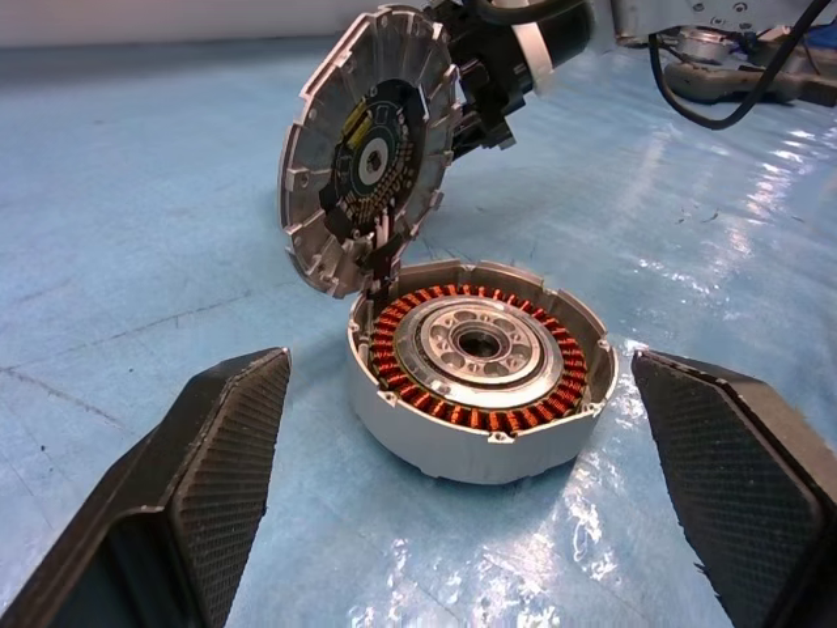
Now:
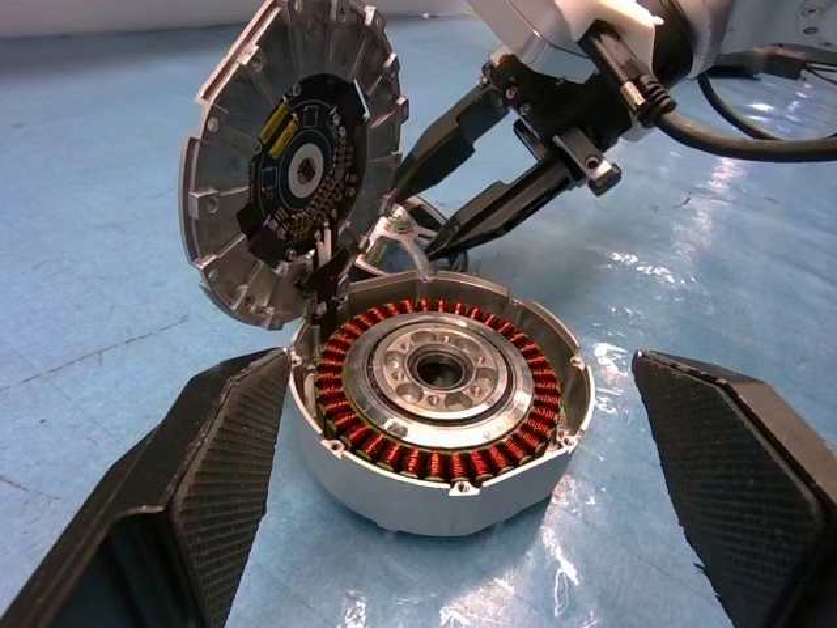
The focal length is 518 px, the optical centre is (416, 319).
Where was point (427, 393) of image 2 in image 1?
[468, 361]
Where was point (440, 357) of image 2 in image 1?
[479, 334]
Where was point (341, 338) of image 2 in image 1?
[392, 313]
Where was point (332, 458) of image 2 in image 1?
[387, 407]
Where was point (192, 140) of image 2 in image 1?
[295, 126]
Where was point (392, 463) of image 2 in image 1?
[437, 415]
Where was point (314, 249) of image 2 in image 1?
[374, 232]
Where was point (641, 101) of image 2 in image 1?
moved
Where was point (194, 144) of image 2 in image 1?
[295, 129]
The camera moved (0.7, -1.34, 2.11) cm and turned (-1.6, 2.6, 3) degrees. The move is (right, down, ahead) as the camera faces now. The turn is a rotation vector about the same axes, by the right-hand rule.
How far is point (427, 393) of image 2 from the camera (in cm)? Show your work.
Match in image 1: (468, 361)
Lens distortion: small
Without the rotation = (468, 361) rotated by (1.6, -2.6, -3) degrees = (446, 344)
Parallax in y = 344 - 393 = -49 px
Pixels from centre = 344 - 319 = 25 px
Depth = (focal length × move down - pixels from centre × move ahead) / parallax = (518 × (-1.34) - 25 × 2.11) / (-49) = (-694.12 - 52.75) / (-49) = -746.87 / (-49) = 15.2 cm
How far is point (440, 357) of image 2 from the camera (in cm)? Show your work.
Match in image 1: (479, 334)
Lens distortion: small
Without the rotation = (479, 334) rotated by (1.6, -2.6, -3) degrees = (456, 317)
Parallax in y = 317 - 357 = -40 px
Pixels from centre = 317 - 319 = -2 px
Depth = (focal length × move down - pixels from centre × move ahead) / parallax = (518 × (-1.34) - (-2) × 2.11) / (-40) = (-694.12 - (-4.22)) / (-40) = -689.9 / (-40) = 17.2 cm
